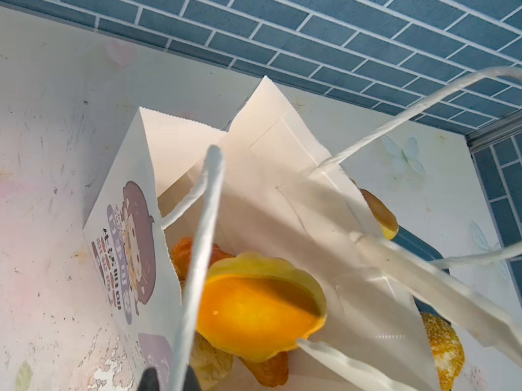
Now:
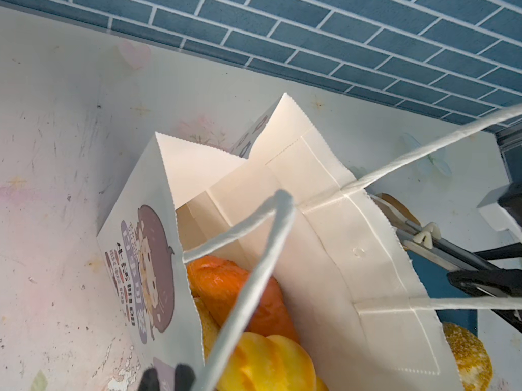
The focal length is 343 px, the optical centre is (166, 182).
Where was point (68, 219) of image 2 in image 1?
[55, 212]
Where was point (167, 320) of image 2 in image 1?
[150, 289]
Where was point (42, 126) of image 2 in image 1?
[29, 121]
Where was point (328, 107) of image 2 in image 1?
[308, 107]
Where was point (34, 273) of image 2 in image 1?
[20, 265]
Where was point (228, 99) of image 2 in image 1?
[212, 98]
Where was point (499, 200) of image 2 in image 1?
moved
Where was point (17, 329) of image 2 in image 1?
[1, 319]
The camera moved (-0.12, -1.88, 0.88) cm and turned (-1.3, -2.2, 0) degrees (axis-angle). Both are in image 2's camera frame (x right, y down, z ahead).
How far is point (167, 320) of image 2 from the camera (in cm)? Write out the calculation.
In image 1: (150, 289)
Lens distortion: small, but non-square pixels can throw off triangulation
Depth by eye: about 16.3 cm
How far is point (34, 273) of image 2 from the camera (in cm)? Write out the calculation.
In image 1: (20, 265)
Lens distortion: small, but non-square pixels can throw off triangulation
Depth by eye: about 40.0 cm
